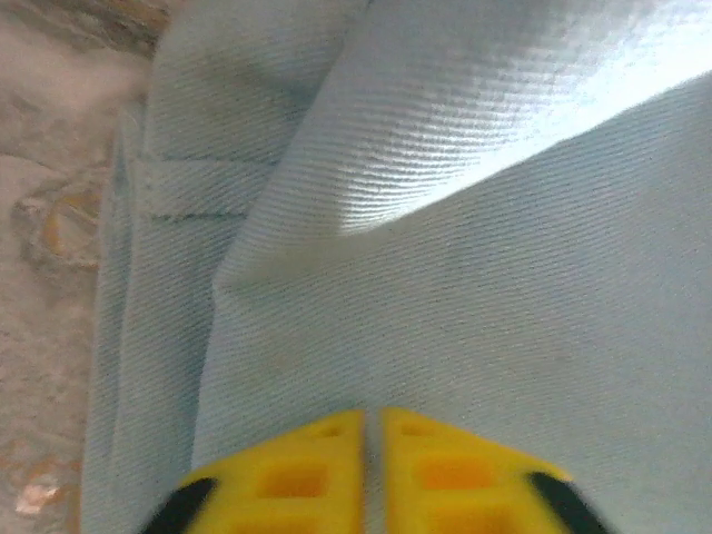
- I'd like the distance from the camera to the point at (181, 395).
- 107 mm
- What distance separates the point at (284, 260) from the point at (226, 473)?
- 46 mm
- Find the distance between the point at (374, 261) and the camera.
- 106 mm
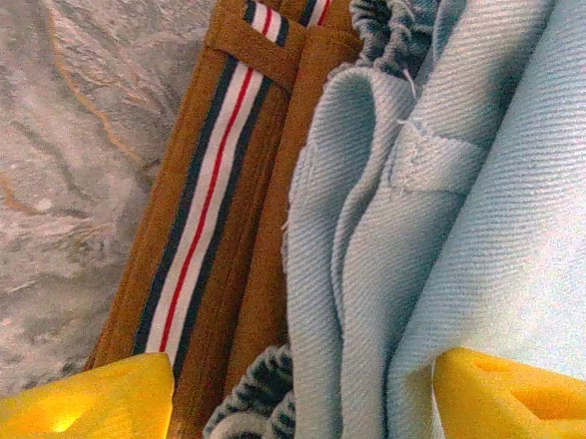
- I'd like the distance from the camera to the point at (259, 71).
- 156 mm
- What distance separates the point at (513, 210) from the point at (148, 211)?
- 115 mm
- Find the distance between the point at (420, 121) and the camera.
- 86 mm
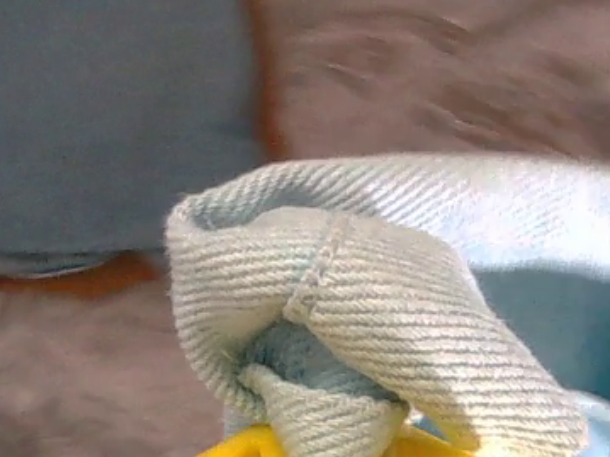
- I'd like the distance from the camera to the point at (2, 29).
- 441 mm
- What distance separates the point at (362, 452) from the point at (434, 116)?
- 362 mm
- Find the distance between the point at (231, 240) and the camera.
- 81 mm
